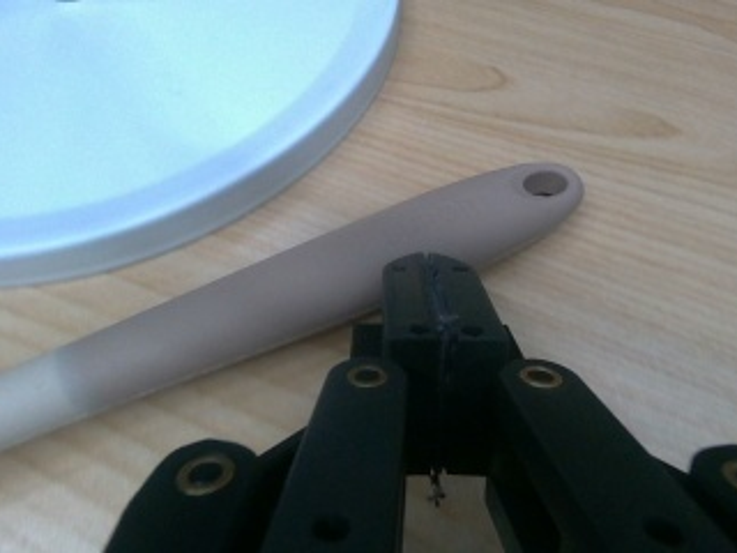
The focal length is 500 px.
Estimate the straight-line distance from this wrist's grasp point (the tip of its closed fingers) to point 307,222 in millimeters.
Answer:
37

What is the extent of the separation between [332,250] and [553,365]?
0.044 metres

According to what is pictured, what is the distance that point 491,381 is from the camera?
0.246 feet

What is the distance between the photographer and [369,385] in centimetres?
7.1

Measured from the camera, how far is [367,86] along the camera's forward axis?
0.143 meters

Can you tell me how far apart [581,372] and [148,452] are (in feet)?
0.308

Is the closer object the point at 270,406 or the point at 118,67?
the point at 270,406

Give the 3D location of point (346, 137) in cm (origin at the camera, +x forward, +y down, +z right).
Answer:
(14.3, -4.0, -0.6)

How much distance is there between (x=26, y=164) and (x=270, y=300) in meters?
0.087

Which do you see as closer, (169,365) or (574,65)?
(169,365)

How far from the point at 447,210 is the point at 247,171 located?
0.178ft

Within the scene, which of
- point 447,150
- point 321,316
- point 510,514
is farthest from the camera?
point 447,150

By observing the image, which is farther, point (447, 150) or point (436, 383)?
point (447, 150)

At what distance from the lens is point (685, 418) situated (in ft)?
0.344

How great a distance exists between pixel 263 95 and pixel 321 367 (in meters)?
0.078

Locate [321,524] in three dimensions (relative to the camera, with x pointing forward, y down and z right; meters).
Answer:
(0.049, 0.024, -0.005)

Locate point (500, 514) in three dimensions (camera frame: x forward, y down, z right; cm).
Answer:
(7.3, 3.5, 2.0)

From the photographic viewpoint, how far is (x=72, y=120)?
135 millimetres

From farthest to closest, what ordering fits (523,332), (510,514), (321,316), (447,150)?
(447,150)
(523,332)
(321,316)
(510,514)

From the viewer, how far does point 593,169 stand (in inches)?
5.36

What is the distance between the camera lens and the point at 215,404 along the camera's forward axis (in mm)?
108

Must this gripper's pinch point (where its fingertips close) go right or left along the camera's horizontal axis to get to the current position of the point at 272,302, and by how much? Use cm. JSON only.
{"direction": "left", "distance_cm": 2.7}

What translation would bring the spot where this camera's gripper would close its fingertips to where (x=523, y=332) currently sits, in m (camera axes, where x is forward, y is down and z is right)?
(0.002, 0.007, 0.025)

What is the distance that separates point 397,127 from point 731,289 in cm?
9.5

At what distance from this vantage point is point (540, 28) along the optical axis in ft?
0.539

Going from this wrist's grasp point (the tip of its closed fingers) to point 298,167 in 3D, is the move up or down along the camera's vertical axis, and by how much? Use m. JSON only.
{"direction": "up", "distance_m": 0.035}

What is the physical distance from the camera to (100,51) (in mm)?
148
